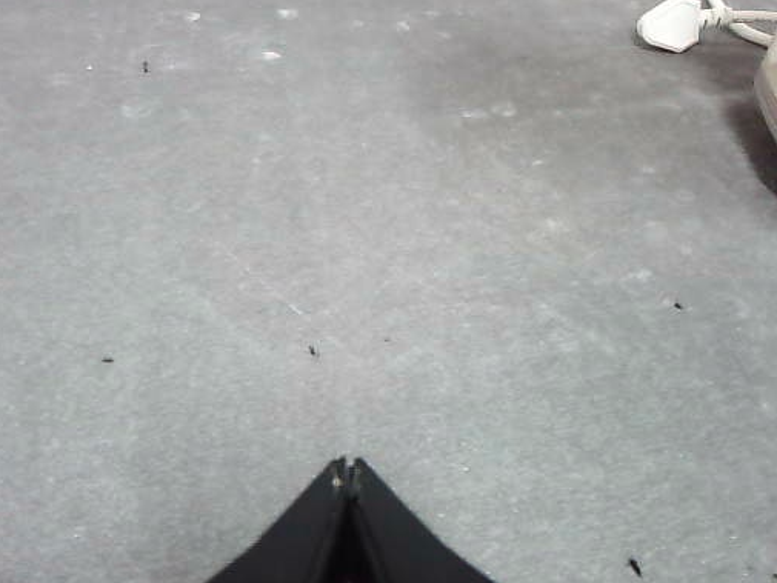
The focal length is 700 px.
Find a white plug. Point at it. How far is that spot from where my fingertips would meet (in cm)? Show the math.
Where the fingertips would meet: at (352, 508), depth ≈ 12.3 cm
White plug: at (671, 25), depth ≈ 44.7 cm
Forward = object depth - fingertip depth = 44.7 - 12.3 = 32.4 cm
Right of the fingertips ≈ 20.5 cm
Down from the fingertips ≈ -23.0 cm
Distance = sqrt(forward^2 + right^2 + down^2) = sqrt(32.4^2 + 20.5^2 + (-23.0)^2) = 44.7 cm
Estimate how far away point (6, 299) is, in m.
0.264
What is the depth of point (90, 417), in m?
0.226
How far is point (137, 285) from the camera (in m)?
0.272
